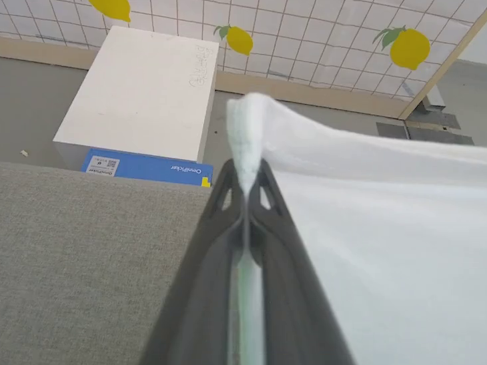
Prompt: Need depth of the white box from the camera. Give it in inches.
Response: 22.9 inches

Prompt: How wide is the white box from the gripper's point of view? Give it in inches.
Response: 9.2 inches

